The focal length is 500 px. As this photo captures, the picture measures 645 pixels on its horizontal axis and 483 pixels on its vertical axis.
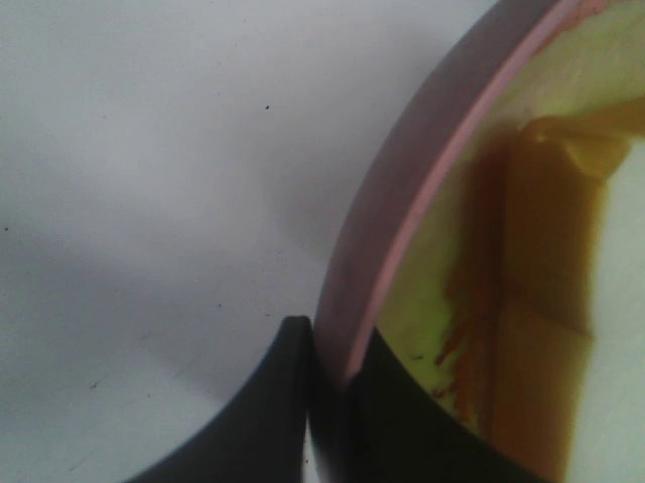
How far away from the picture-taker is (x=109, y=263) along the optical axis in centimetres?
20.5

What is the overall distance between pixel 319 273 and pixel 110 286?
3.85 inches

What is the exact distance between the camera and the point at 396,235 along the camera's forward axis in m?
0.077

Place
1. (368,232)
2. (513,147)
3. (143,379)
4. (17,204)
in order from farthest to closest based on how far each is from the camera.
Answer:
1. (143,379)
2. (17,204)
3. (513,147)
4. (368,232)

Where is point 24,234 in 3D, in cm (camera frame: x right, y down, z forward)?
(-11.0, 0.5, 18.7)

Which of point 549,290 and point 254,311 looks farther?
point 254,311

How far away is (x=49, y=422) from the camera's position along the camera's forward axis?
0.218 metres

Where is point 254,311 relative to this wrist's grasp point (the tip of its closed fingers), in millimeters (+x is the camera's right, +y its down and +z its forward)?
(-33, 13, 125)

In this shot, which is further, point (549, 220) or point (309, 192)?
point (309, 192)

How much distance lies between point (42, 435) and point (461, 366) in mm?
189

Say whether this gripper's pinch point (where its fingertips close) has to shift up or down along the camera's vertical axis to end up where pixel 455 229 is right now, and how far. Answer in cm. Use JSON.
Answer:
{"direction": "up", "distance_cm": 2.9}

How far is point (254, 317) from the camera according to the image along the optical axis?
246mm

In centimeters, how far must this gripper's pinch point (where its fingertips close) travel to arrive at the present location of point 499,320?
4.3

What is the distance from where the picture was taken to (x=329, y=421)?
0.088m

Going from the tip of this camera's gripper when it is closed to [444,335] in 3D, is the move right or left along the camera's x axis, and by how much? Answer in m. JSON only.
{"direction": "right", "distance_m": 0.029}

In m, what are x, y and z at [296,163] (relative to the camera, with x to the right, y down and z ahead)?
(-0.011, -0.026, 0.226)

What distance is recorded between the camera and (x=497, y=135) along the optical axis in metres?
0.103

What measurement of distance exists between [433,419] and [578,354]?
4.9 centimetres

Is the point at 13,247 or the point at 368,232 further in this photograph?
the point at 13,247

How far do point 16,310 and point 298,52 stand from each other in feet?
0.494

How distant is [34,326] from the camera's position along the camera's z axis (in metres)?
0.201

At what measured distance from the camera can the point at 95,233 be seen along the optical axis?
0.198 m

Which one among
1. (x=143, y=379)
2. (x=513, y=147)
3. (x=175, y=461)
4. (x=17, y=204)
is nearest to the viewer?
(x=175, y=461)

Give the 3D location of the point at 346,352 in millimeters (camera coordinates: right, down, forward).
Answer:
(4, 22, 86)

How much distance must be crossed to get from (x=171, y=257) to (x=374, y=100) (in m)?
0.115

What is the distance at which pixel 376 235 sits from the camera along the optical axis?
81 mm

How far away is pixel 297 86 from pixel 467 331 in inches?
5.19
